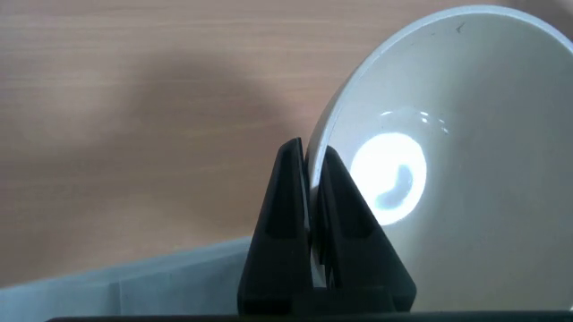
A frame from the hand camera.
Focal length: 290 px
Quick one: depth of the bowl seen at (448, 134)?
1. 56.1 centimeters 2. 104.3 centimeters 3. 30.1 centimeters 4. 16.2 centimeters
4
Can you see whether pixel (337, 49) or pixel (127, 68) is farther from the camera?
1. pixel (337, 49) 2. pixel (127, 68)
1
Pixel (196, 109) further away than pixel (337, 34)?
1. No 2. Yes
1
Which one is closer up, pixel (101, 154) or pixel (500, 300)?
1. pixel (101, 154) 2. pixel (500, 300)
2
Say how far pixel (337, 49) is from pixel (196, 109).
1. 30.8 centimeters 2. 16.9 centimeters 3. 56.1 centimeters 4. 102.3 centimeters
2
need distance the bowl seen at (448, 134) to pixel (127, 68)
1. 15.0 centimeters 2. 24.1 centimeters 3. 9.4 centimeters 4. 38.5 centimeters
2
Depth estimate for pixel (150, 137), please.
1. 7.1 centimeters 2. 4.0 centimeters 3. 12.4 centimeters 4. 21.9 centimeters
4
